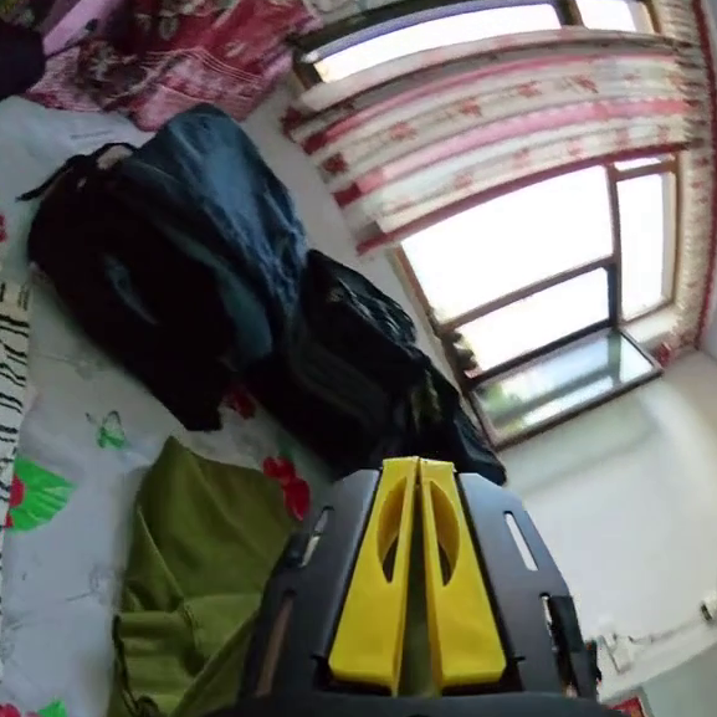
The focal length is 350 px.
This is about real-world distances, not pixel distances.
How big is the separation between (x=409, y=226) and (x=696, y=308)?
2.38 meters

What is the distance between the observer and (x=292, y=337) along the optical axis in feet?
1.81

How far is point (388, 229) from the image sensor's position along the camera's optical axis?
1.73 m

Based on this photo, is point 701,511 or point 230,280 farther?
point 701,511

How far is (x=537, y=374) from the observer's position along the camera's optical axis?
2634 mm

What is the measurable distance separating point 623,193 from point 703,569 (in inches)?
99.44

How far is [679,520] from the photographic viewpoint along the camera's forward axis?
1.51 metres

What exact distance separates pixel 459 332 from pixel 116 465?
2.40 metres

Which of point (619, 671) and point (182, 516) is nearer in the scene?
point (182, 516)

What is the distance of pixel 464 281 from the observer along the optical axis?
7.443 ft

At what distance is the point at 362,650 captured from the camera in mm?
51

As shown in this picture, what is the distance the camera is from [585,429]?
2.30 meters

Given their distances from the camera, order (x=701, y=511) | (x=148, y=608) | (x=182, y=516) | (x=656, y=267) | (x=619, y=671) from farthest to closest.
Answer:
(x=656, y=267) > (x=701, y=511) > (x=619, y=671) > (x=182, y=516) > (x=148, y=608)

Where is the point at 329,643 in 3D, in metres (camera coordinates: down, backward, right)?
(0.054, -0.053, -0.008)

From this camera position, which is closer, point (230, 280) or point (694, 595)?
point (230, 280)

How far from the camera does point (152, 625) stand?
211mm

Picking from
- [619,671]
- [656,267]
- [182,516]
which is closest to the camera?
[182,516]

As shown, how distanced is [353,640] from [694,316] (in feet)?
10.99

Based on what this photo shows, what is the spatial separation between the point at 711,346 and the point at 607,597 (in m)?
2.34

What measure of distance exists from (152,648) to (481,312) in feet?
8.14

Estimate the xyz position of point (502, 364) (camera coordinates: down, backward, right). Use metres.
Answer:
(0.013, -2.676, 1.141)

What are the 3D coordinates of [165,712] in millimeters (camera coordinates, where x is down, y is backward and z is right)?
(248, -156, -172)

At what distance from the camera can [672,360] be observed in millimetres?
2257
